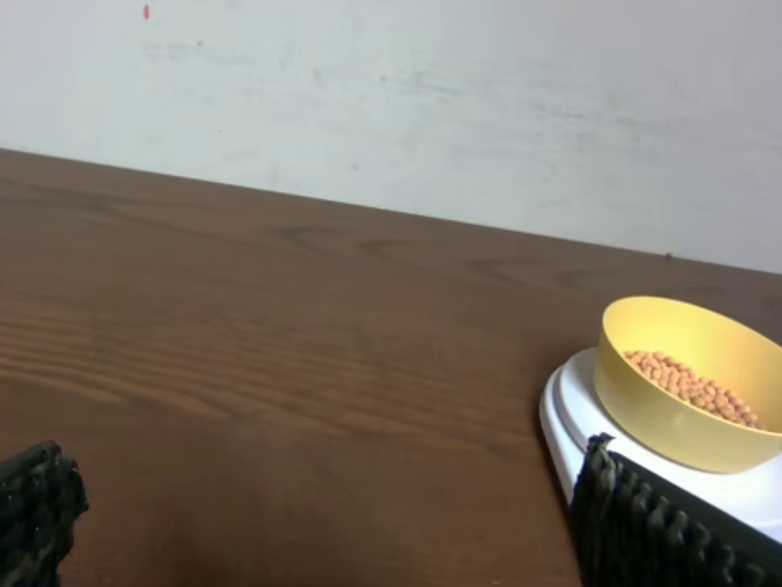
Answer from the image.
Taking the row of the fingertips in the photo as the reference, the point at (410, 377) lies above it.
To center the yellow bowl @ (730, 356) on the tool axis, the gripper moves 10 inches to the right and 4 inches down.
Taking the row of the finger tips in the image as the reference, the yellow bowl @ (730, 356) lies above it.
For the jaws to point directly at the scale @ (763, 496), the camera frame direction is down.
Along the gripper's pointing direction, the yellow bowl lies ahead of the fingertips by 8 inches.
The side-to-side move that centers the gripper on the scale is 9 inches to the right.
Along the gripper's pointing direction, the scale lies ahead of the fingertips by 5 inches.
